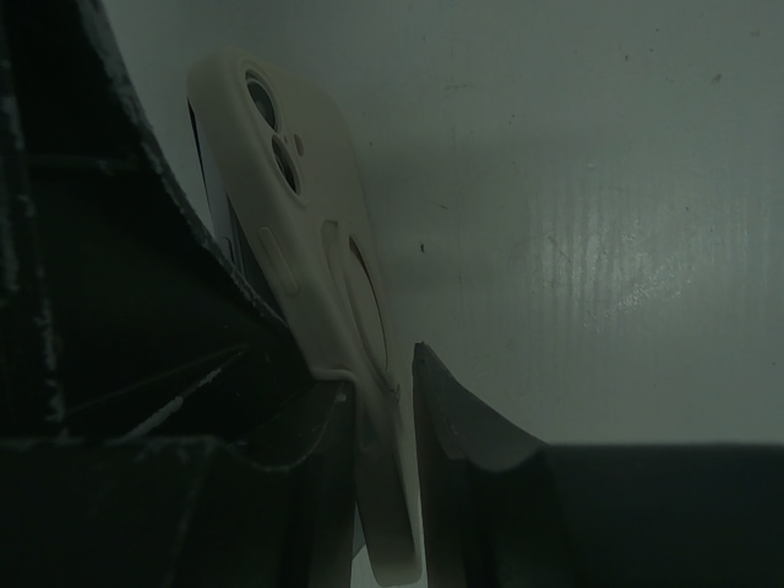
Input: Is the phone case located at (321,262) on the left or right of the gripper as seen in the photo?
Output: left
